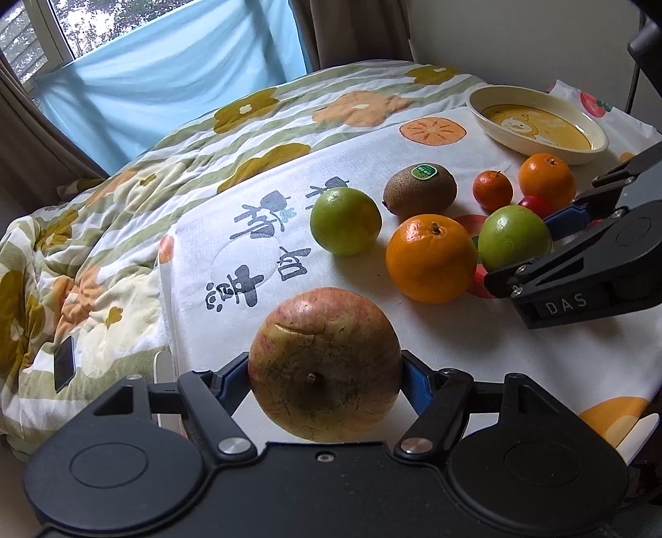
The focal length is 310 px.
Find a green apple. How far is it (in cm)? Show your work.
Location: (346, 219)
Edge pixels: (314, 205), (376, 237)
Span in the image = √((376 − 314)² + (237 − 205)²) = 70 px
Real span ≈ 5.2 cm
Distance from the camera = focal length × real span / span in the image = 310 × 5.2 / 70 = 23.0 cm
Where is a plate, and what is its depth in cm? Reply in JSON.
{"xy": [532, 122], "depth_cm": 30.7}
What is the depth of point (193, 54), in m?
1.045
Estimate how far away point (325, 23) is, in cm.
103.2
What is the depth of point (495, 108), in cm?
33.6
